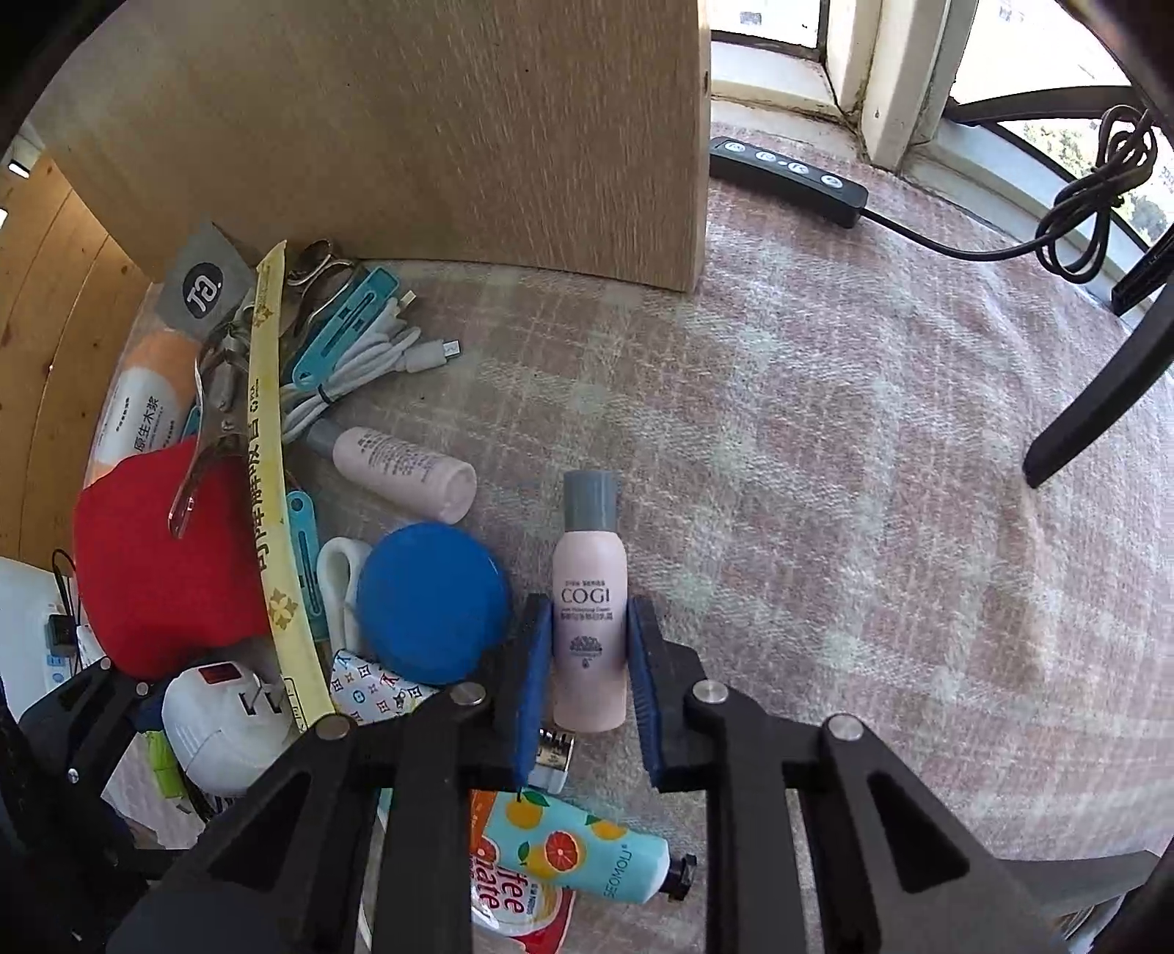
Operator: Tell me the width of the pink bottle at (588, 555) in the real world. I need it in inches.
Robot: 0.8 in
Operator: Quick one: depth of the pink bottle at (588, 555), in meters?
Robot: 0.116 m
